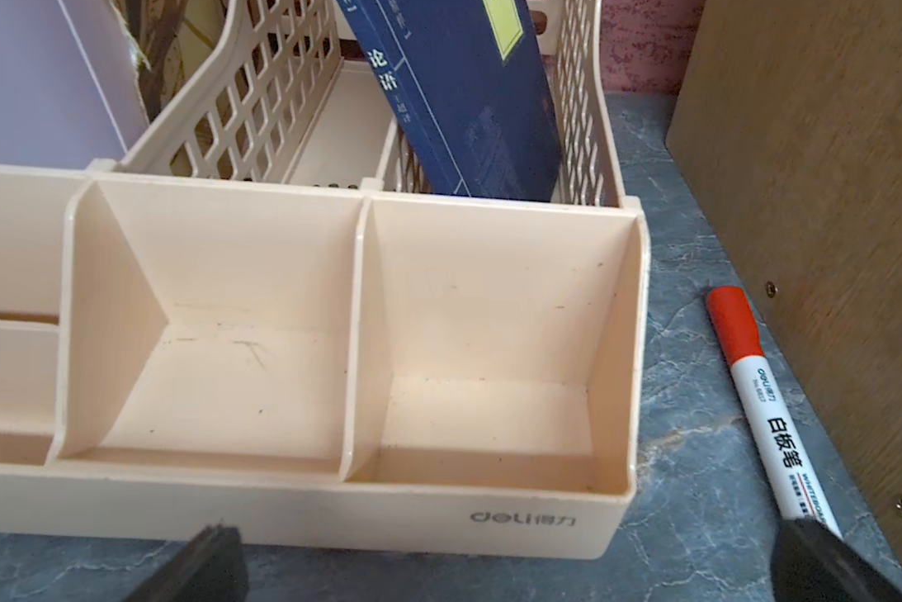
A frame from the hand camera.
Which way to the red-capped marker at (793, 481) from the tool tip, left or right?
right

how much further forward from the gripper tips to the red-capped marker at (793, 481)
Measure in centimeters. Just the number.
7.8

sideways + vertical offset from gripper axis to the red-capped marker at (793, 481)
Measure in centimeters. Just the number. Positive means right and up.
10.2, -7.6

